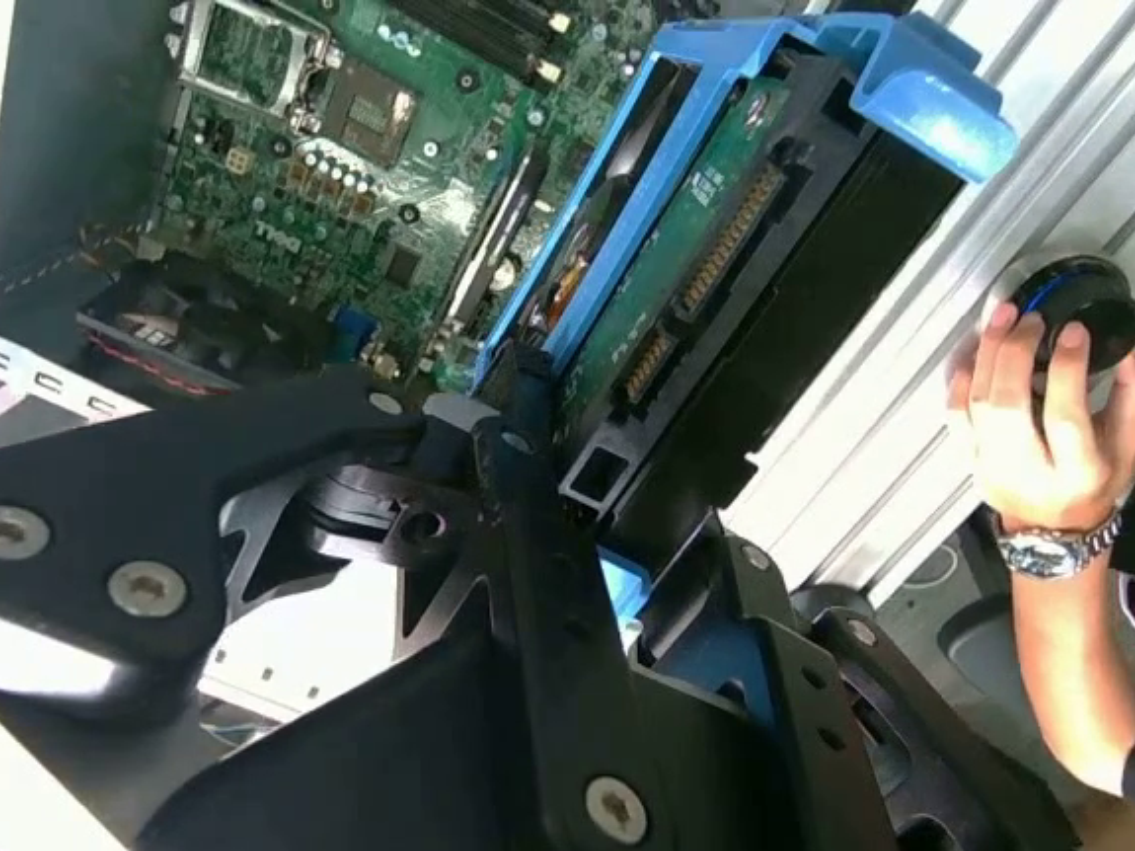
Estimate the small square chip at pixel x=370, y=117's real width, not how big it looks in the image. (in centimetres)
4.2
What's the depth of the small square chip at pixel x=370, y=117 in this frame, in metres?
0.401
